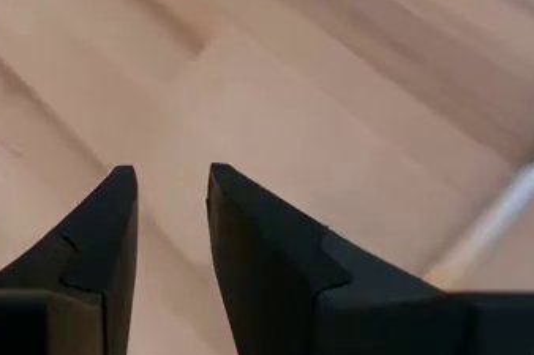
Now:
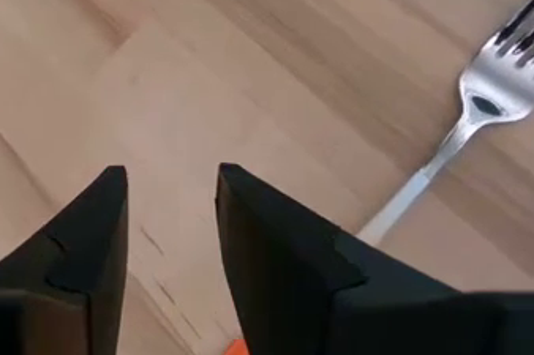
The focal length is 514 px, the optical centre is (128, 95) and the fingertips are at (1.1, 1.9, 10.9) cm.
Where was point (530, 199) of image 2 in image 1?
out of view
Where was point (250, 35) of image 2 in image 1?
[334, 35]
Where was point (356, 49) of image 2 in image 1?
[450, 43]
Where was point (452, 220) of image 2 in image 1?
out of view
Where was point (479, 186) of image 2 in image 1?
out of view
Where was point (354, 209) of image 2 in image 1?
[456, 206]
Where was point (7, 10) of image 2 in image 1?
[82, 23]
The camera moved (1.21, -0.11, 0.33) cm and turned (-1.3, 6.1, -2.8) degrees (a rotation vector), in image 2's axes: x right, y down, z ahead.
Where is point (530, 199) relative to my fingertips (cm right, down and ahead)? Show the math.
In image 1: out of view, so can't triangulate
Depth by eye ≈ 17.6 cm
Right of the camera = (x - centre x) × depth / focal length = (530 - 128) × 17.6 / 514 = 13.8 cm
Down from the camera = (y - centre y) × depth / focal length = (199 - 95) × 17.6 / 514 = 3.6 cm
Offset = (right, down, depth) - fingertips = (13.8, 3.6, 17.6) - (1.1, 1.9, 10.9) = (12.7, 1.7, 6.7) cm
Between the fingers? no
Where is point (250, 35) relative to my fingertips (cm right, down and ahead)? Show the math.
In image 1: (334, 35)
Lens distortion: small
Without the rotation = (334, 35) rotated by (1.3, -6.1, 2.8) degrees = (276, 34)
Parallax in x = 276 - 250 = 26 px
Pixels from centre = 276 - 128 = 148 px
Depth = (focal length × move right - pixels from centre × move ahead) / parallax = (514 × 1.21 - 148 × 0.33) / 26 = (621.94 - 48.84) / 26 = 573.1 / 26 = 22.0 cm
Right of the camera = (x - centre x) × depth / focal length = (250 - 128) × 22.0 / 514 = 5.2 cm
Down from the camera = (y - centre y) × depth / focal length = (35 - 95) × 22.0 / 514 = -2.6 cm
Offset = (right, down, depth) - fingertips = (5.2, -2.6, 22.0) - (1.1, 1.9, 10.9) = (4.1, -4.5, 11.1) cm
Between the fingers? no
